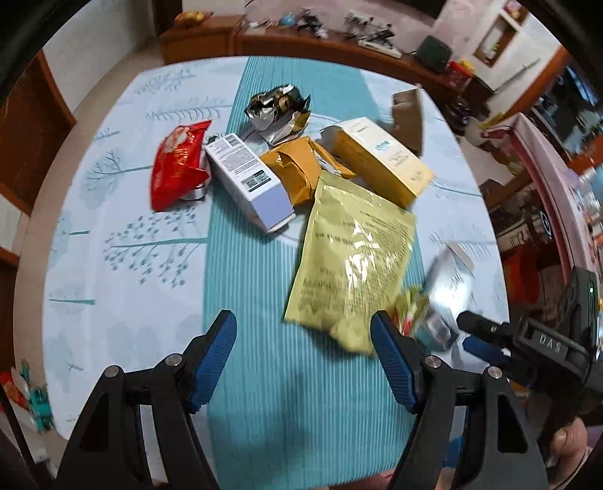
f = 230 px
- Which is closer: pixel 466,136, the yellow pouch at pixel 351,256? Answer in a sentence.
- The yellow pouch at pixel 351,256 sits closer.
- hey which is further back, pixel 172,79 or pixel 196,179
Answer in a sentence.
- Pixel 172,79 is deeper.
- Tell which is farther away: pixel 395,152 or the table at pixel 124,241. Answer in a sentence.
- Pixel 395,152 is deeper.
- distance camera pixel 126,173
Tell me briefly.
- 0.215 meters.
